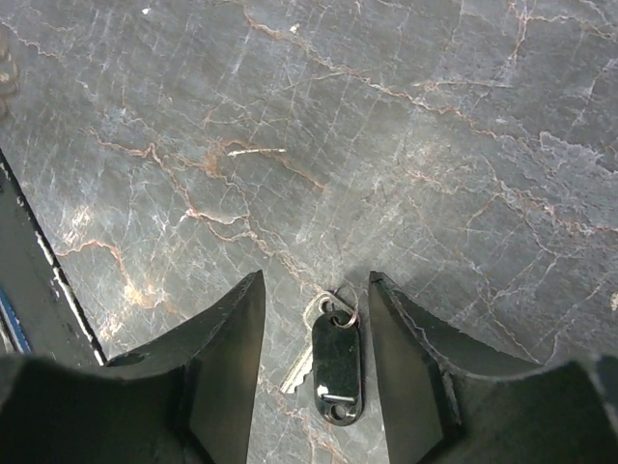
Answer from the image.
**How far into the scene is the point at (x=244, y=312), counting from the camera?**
Around 106 millimetres.

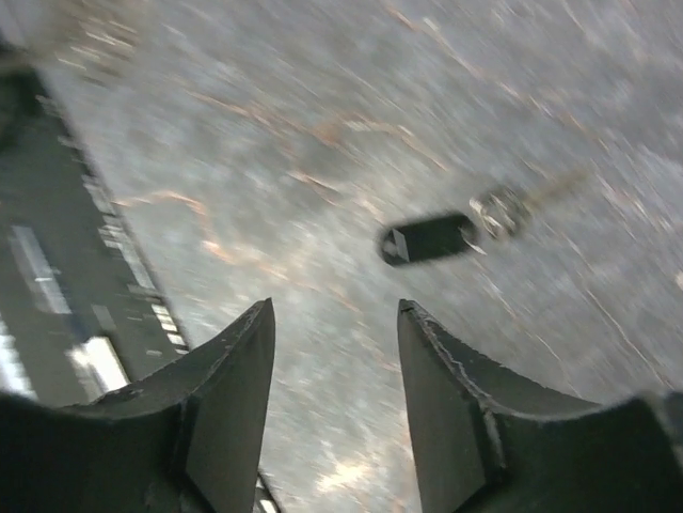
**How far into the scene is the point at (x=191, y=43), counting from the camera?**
Around 277 millimetres.

